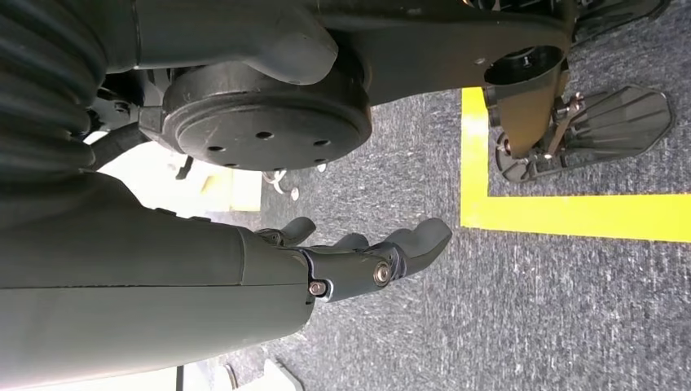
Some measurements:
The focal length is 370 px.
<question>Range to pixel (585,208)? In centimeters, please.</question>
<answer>57.8 centimeters</answer>
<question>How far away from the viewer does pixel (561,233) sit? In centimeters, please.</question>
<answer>60.1 centimeters</answer>
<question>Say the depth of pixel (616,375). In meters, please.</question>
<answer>0.530 meters</answer>
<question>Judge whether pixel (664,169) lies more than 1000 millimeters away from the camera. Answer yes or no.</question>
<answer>No</answer>
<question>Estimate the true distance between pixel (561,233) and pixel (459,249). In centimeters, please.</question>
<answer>19.1 centimeters</answer>
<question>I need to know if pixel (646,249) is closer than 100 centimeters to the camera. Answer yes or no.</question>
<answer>Yes</answer>
